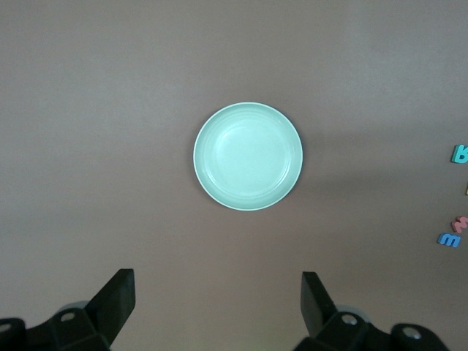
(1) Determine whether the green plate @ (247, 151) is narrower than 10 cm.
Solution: No.
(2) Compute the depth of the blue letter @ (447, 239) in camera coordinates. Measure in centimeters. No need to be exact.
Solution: 57 cm.
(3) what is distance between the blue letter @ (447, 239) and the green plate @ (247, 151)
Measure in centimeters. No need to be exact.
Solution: 45 cm.
